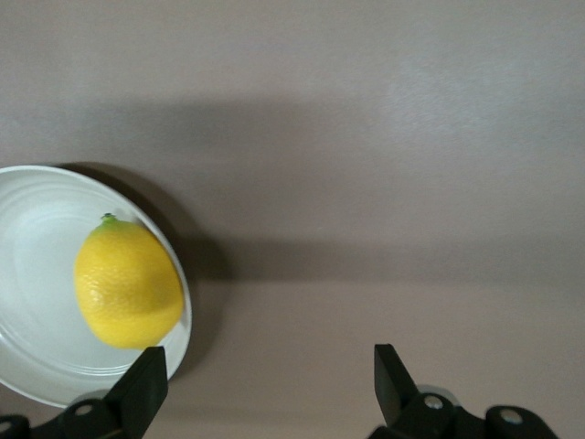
Q: Express the location of the lemon relative to the camera as a 3D vector in centimeters, with the axes being x right, y down, z forward.
A: (-10.7, 4.6, 22.7)
